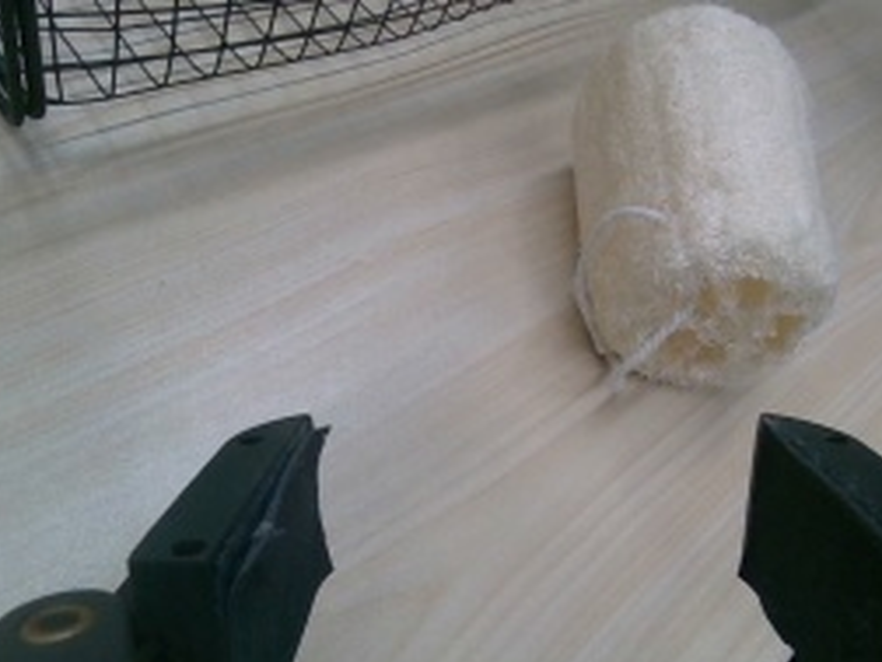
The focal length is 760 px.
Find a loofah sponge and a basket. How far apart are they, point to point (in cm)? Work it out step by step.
Loofah sponge: pixel (705, 274), depth ≈ 16.9 cm
Basket: pixel (124, 43), depth ≈ 19.4 cm
Gap in the image plane ≈ 15.5 cm
Depth gap = 19.4 - 16.9 = 2.5 cm
Distance = sqrt(gap in the image plane^2 + depth gap^2) = sqrt(15.5^2 + 2.5^2) = 15.7 cm
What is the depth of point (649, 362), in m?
0.202
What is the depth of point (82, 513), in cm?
14.5
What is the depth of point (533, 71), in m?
0.258
